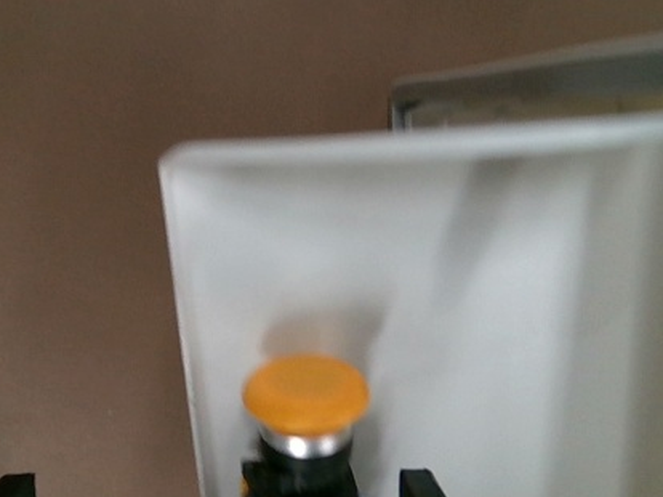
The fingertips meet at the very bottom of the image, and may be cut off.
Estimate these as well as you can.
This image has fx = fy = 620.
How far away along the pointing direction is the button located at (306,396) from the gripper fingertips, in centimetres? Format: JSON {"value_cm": 2}
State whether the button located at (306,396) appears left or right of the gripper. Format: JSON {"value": "right"}
